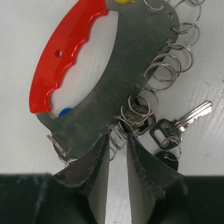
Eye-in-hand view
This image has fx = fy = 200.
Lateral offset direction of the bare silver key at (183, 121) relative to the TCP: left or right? The answer is right.
